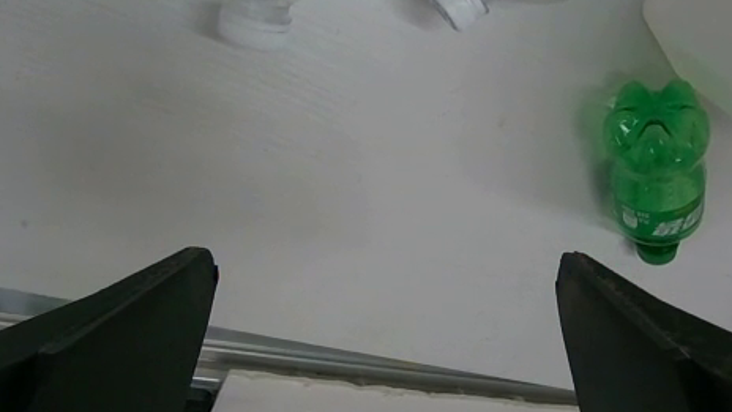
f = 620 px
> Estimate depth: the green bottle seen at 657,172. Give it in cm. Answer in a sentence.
From where the picture was taken, the green bottle seen at 657,172 is about 37.9 cm away.
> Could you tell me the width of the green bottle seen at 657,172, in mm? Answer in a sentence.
The green bottle seen at 657,172 is roughly 60 mm across.
